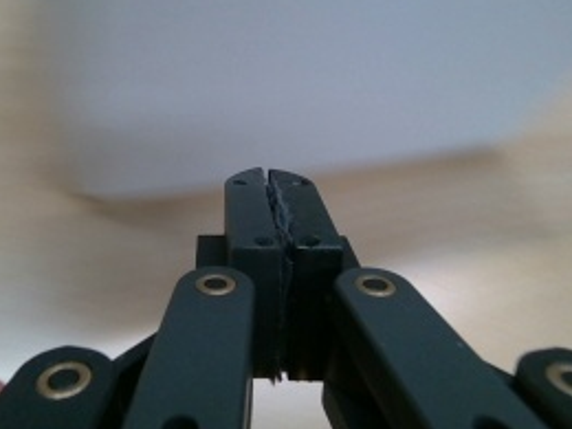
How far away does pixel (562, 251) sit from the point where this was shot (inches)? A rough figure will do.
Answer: 9 inches
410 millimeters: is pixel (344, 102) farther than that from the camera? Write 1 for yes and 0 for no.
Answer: 0
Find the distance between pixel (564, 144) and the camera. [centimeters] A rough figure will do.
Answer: 28 centimeters
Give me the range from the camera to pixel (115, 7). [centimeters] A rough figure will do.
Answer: 10 centimeters
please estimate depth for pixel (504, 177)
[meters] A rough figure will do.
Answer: 0.25 meters
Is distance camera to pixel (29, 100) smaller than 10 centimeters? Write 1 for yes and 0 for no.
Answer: 0
